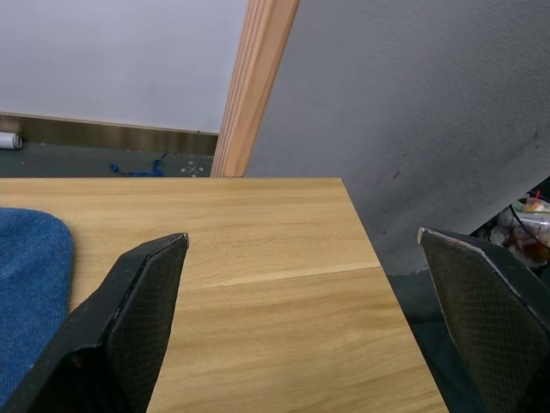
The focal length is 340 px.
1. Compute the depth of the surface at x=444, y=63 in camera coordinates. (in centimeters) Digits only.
50.8
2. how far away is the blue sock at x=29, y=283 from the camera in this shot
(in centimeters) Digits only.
18.7
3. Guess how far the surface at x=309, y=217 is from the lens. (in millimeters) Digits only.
265
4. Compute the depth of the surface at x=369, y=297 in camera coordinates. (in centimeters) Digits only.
23.3
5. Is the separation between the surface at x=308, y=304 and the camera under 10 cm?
no
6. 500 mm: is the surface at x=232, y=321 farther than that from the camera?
no
